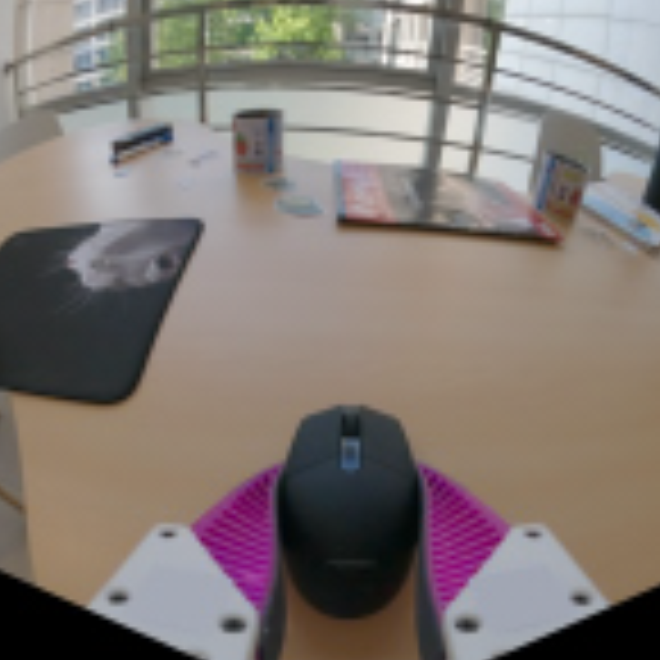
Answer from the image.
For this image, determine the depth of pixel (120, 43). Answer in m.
1.393 metres.

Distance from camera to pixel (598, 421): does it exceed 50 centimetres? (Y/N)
N.

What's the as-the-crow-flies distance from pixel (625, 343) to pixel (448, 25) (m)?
1.690 metres.

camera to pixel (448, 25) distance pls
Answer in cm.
129.3 centimetres.

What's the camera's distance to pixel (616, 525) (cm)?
16.9 centimetres.

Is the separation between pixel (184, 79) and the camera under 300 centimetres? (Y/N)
Y.

